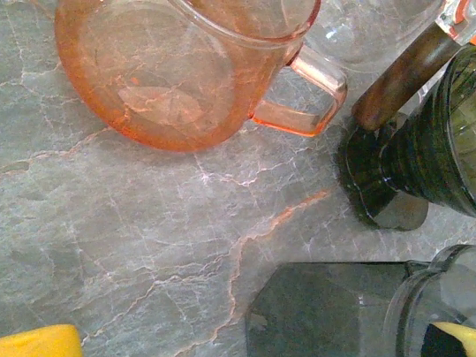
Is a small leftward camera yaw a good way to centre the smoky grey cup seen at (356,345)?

no

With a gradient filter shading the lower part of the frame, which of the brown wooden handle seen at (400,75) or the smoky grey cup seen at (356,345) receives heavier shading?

the smoky grey cup

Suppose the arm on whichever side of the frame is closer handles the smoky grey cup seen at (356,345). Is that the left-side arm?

no

